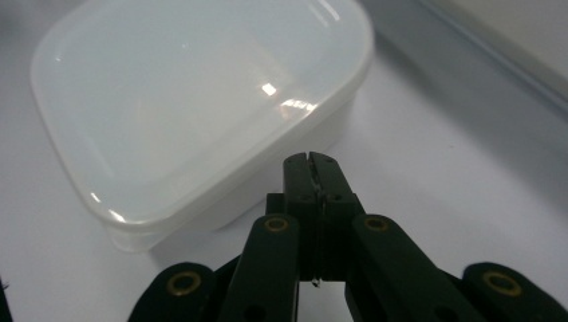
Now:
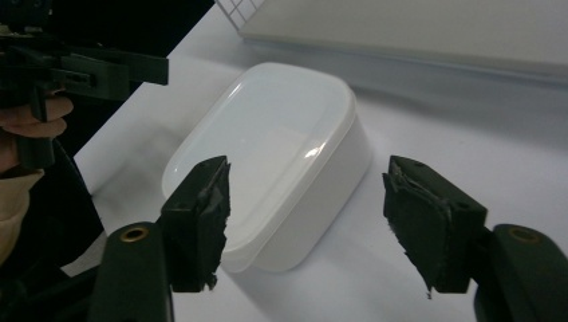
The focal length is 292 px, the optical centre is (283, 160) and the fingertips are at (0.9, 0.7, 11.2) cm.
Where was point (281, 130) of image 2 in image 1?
[255, 54]
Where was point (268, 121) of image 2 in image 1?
[236, 29]
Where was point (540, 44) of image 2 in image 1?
out of view
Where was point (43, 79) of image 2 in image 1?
out of view
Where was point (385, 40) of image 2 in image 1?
out of view
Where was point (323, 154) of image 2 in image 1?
[309, 120]
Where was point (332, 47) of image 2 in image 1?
out of view
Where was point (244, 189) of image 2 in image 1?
[173, 127]
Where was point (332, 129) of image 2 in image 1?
[332, 89]
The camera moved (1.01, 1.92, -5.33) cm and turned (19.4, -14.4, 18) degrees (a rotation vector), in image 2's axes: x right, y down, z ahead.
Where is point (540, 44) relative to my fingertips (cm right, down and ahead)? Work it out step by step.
Match in image 1: out of view, so can't triangulate
Estimated depth ≈ 17.3 cm
Right of the camera ≈ 15.4 cm
Down from the camera ≈ -6.9 cm
Offset = (right, down, depth) − fingertips = (15.4, -6.9, 17.3) − (0.9, 0.7, 11.2) = (14.5, -7.6, 6.1) cm
Between the fingers? no
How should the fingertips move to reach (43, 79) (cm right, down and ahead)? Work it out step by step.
Match in image 1: out of view, so can't triangulate
Estimated depth ≈ 18.5 cm
Right of the camera ≈ -15.4 cm
Down from the camera ≈ -5.2 cm
Offset = (right, down, depth) − fingertips = (-15.4, -5.2, 18.5) − (0.9, 0.7, 11.2) = (-16.3, -5.9, 7.3) cm
Between the fingers? no
